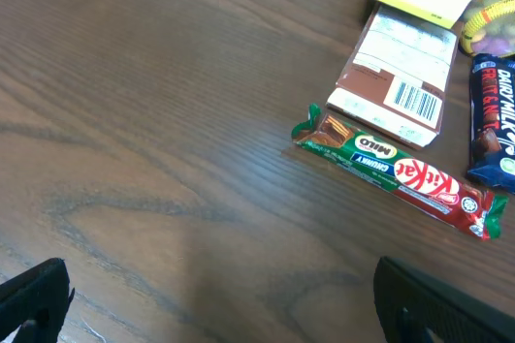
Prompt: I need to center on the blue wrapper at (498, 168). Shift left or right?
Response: Right.

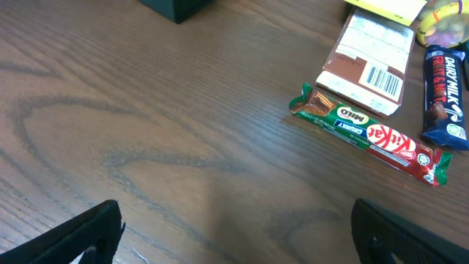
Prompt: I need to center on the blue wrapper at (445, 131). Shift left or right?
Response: Right.

